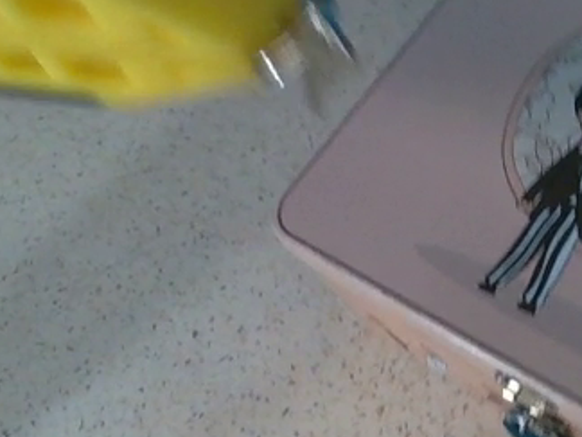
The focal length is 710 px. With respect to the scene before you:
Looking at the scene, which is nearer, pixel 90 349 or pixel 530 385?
pixel 530 385

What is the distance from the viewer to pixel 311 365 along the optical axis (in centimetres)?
33.4

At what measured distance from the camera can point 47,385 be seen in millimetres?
397

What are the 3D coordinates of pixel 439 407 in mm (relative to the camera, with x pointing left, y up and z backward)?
(-65, -82, -297)

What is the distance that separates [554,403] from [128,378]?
24.2 centimetres

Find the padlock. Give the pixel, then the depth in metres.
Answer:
[539,436], 0.227 metres

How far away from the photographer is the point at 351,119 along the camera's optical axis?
28.9cm

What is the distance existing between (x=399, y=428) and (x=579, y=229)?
0.413 ft

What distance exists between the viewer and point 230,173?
426 millimetres

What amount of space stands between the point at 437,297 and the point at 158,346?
0.641ft

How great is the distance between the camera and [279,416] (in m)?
0.327

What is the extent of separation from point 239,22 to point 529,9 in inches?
8.52

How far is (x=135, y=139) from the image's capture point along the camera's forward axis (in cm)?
48.0

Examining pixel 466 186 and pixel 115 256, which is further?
pixel 115 256

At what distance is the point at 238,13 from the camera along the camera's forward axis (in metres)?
0.099

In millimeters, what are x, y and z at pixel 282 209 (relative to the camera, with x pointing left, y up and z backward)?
(3, 3, -279)

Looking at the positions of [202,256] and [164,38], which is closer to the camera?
[164,38]

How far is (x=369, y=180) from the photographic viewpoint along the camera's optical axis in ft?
0.883
